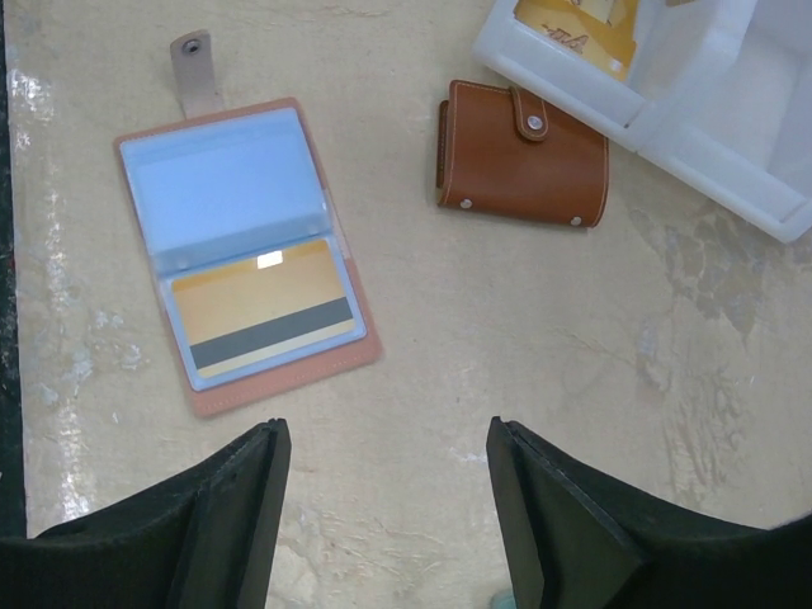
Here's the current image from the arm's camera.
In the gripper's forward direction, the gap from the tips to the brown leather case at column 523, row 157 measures 22.2cm.
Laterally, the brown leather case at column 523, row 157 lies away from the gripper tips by 8.2cm right.
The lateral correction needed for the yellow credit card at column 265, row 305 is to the left.
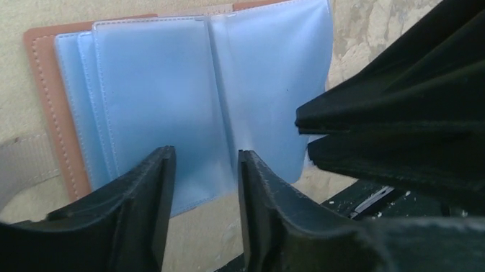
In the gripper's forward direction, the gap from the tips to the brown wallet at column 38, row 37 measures 2.7cm.
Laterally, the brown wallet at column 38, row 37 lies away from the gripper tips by 7.0cm left.
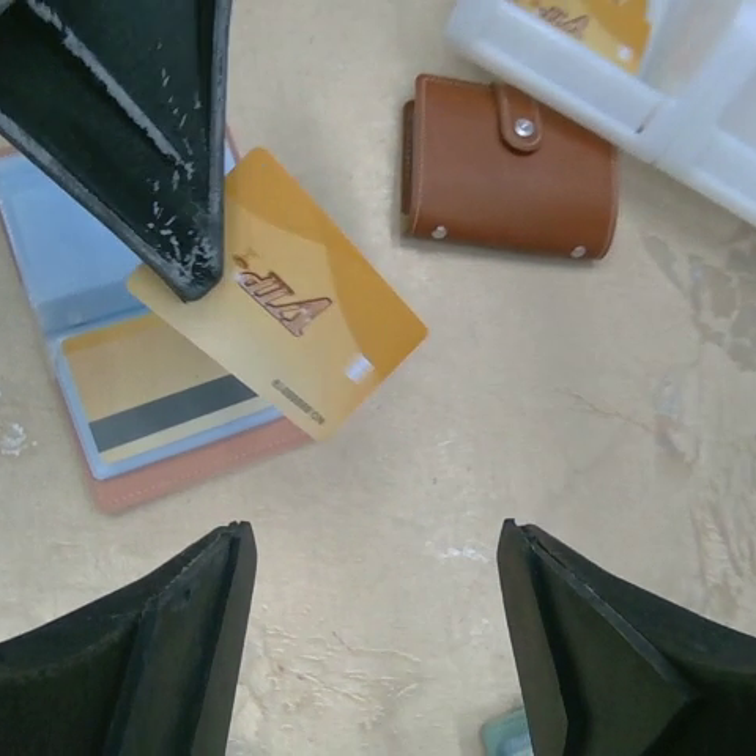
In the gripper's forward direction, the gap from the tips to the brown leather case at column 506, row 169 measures 22.4cm.
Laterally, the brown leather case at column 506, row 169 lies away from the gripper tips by 6.2cm right.
